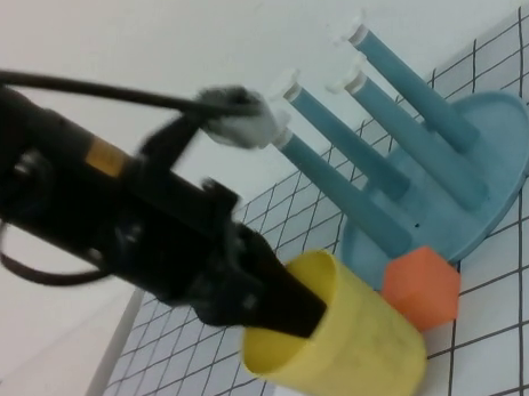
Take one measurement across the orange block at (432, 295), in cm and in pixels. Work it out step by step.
Real size ≈ 4.7 cm
Endpoints: (393, 260), (455, 316)
Size in pixels = √((455 − 393)² + (316 − 260)²) = 84 px
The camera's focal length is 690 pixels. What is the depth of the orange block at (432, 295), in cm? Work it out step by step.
Distance from the camera = focal length × real size / size in pixels = 690 × 4.7 / 84 = 38.6 cm
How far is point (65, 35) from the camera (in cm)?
62.1
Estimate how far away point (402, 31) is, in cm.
57.3
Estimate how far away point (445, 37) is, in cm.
56.9
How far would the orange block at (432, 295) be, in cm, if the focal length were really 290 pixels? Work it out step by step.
Distance from the camera = focal length × real size / size in pixels = 290 × 4.7 / 84 = 16.2 cm
